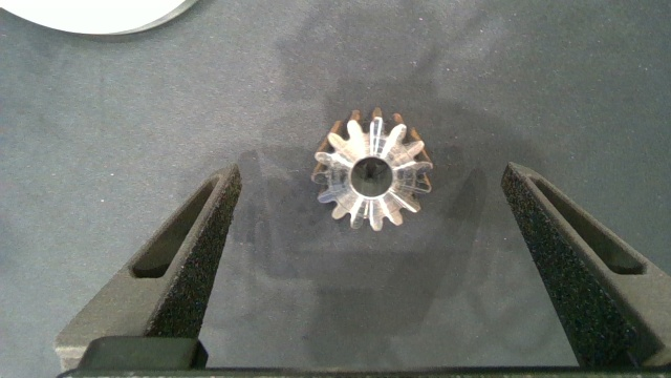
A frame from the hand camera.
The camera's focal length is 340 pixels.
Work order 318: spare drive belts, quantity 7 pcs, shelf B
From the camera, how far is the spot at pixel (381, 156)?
The camera is 4.6 inches from the spot at pixel (381, 156).
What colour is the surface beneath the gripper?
The surface is dark grey.
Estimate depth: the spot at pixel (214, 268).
Maybe 4.1 inches.
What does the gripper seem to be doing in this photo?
It seems to be lining up to pick up a small clear toothed part.
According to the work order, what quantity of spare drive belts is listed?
7 pcs
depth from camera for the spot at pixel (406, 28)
About 4.9 inches from the camera.
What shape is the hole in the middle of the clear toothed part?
Round
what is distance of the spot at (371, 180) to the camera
5.0 inches, roughly.
